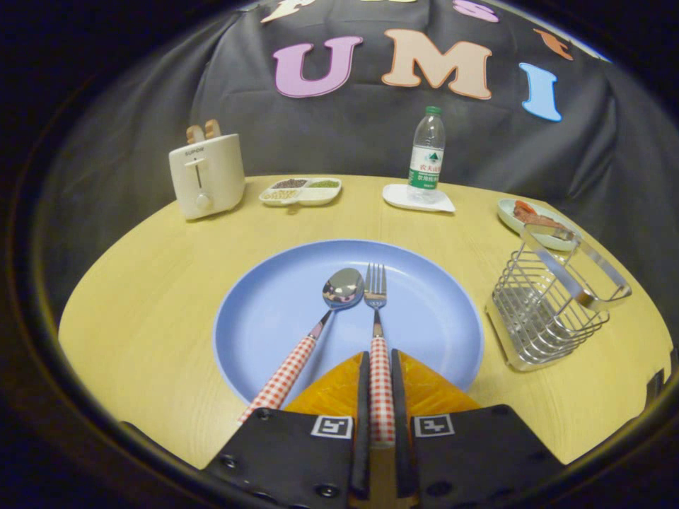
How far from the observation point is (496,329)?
149 mm

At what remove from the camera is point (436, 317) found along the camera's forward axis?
0.168m

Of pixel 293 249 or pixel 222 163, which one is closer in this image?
pixel 293 249

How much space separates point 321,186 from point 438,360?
1.349 feet

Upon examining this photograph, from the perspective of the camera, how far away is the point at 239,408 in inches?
4.34

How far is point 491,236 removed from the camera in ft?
0.988

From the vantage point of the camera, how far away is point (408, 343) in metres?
0.150

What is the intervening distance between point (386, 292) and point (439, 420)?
14.8cm

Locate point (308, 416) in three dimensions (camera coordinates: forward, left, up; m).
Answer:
(0.066, 0.016, -0.068)

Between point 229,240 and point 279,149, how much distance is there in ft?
1.560

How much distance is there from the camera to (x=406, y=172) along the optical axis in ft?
2.042

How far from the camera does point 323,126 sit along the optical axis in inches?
22.82

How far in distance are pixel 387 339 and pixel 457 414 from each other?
0.101m

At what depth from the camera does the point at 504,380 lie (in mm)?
111

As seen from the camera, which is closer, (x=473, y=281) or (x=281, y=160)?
(x=473, y=281)

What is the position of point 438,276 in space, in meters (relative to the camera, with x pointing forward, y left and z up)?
(0.192, -0.087, -0.022)

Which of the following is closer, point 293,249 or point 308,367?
point 308,367
